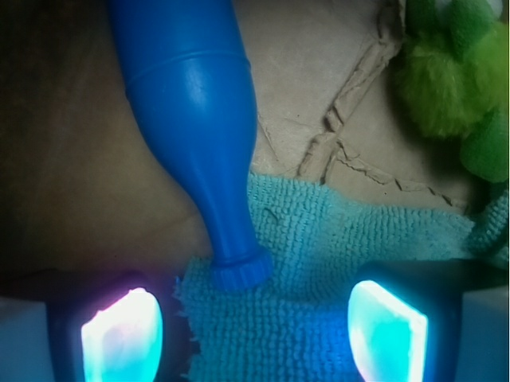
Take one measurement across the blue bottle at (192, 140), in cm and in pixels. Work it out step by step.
Real span ≈ 2.8 cm
Endpoints: (151, 150), (256, 126)
Apparent span = √((256 − 151)² + (150 − 126)²) = 108 px
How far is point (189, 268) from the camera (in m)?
0.081
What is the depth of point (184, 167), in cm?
6.6
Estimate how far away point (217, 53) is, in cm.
6.2
